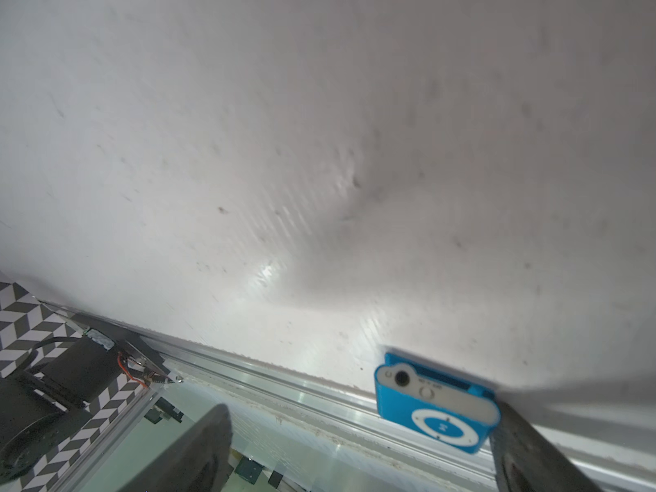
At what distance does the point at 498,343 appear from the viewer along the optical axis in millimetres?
72

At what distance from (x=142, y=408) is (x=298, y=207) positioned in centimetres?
80.5

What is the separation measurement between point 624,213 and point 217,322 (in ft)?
0.546

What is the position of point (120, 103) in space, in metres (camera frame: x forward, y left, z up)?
(0.080, 0.056, 0.036)

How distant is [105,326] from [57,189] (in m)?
0.257

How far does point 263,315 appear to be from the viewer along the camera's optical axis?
12.6 centimetres

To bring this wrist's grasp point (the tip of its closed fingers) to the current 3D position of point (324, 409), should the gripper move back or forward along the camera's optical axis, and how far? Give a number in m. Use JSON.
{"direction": "forward", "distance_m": 0.081}

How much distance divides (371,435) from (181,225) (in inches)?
6.08

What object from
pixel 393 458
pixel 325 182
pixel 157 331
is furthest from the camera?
pixel 157 331

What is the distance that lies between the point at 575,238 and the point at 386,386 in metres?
0.069

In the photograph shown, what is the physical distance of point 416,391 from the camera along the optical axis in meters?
0.088

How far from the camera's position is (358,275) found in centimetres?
8.1

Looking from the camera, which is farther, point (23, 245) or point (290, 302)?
point (23, 245)

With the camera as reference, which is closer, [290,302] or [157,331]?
[290,302]

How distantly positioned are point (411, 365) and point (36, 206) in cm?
21.4

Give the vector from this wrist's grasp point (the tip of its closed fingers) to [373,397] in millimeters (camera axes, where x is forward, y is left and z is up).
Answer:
(37, -11, -14)

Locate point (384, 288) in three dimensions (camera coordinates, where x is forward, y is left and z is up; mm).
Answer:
(79, -17, -12)

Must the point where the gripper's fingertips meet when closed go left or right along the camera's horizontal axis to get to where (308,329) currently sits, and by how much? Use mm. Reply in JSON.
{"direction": "left", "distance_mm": 19}

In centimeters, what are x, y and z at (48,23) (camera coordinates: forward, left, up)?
(7.5, 6.9, 5.1)

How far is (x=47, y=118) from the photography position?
10.3cm

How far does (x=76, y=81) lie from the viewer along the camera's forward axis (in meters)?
0.084

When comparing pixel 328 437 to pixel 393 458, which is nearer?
pixel 393 458

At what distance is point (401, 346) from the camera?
0.307ft

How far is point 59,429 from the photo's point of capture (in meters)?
0.330

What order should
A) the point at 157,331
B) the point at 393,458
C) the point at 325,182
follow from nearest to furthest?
the point at 325,182 → the point at 393,458 → the point at 157,331

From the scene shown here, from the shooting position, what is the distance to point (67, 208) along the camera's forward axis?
146 millimetres

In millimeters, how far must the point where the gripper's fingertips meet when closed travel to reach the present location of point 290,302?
45
